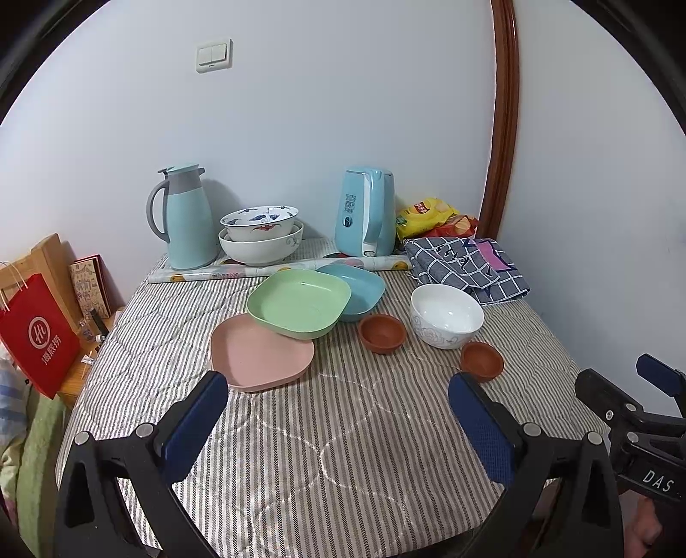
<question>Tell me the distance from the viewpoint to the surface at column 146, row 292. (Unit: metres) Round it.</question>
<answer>Roughly 0.47 m from the viewpoint.</answer>
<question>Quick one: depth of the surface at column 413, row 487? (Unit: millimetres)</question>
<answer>The camera is 222 mm from the surface at column 413, row 487.</answer>
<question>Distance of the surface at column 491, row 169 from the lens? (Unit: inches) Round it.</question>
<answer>The depth is 26 in.</answer>
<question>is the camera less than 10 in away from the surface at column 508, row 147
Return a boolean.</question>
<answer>false</answer>
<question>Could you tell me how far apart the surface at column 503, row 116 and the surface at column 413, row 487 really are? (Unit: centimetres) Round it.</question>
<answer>Close to 90 cm.</answer>
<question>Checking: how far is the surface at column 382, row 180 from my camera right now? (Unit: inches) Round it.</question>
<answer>That's 19 in.</answer>
